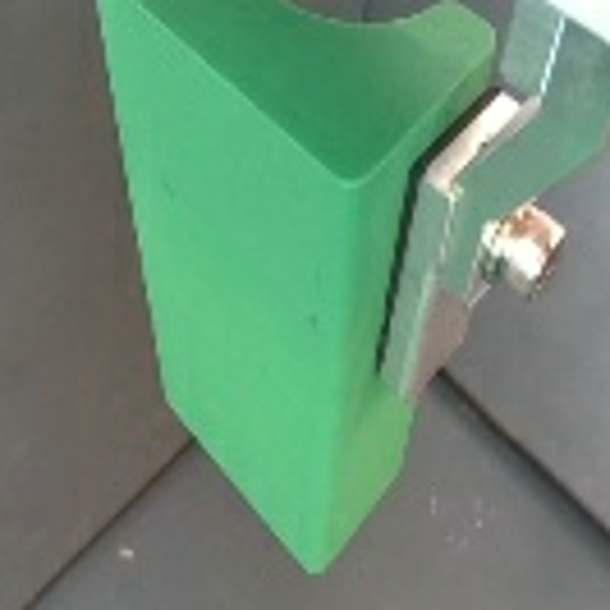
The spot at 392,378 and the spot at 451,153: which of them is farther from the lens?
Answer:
the spot at 392,378
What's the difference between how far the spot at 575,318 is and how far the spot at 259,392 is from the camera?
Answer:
0.229 m
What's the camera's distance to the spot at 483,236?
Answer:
0.116 m
